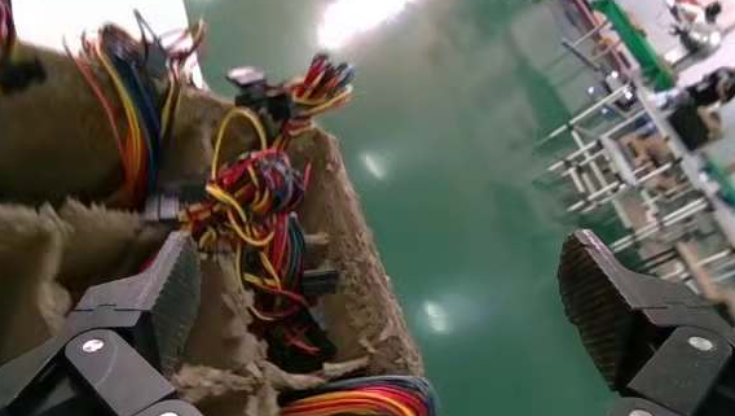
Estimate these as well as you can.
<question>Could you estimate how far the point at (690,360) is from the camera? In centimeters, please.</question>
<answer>9.8 centimeters</answer>
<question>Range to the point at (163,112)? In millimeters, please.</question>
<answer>325 millimeters</answer>
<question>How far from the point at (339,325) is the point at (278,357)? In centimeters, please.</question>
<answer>4.8 centimeters</answer>
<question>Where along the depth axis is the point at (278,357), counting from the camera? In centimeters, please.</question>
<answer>33.9 centimeters</answer>
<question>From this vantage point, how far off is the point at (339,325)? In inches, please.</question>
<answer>14.5 inches</answer>
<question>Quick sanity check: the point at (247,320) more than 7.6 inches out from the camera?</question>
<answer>yes</answer>
